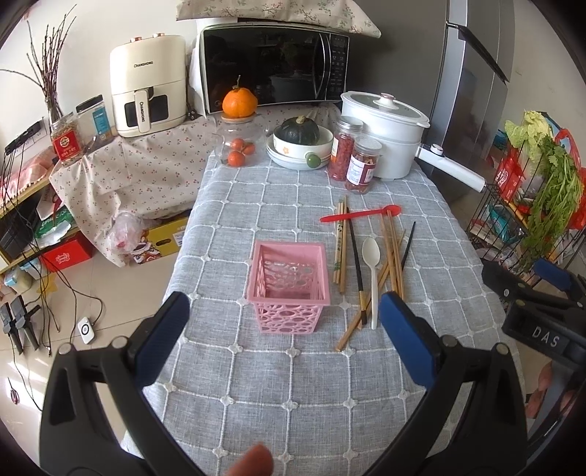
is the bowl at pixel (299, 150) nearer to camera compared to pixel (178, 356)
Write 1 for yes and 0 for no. 0
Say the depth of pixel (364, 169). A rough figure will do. 43 cm.
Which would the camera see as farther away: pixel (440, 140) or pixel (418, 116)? Pixel (440, 140).
